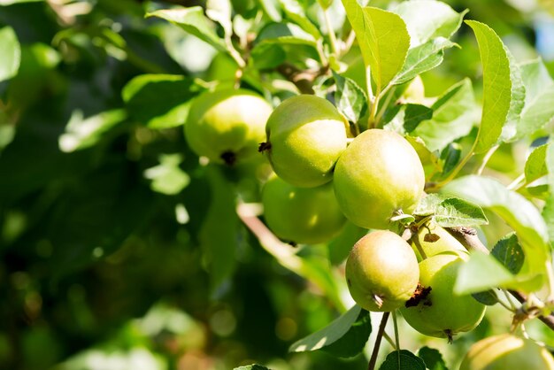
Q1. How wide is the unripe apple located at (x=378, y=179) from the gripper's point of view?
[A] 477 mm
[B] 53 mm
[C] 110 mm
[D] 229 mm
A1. [B] 53 mm

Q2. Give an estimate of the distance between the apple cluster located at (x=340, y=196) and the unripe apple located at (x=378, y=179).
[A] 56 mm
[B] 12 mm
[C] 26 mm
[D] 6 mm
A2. [C] 26 mm

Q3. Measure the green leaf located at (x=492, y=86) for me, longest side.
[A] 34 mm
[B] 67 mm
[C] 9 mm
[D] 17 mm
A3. [B] 67 mm

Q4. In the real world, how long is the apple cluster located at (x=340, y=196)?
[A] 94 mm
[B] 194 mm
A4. [B] 194 mm

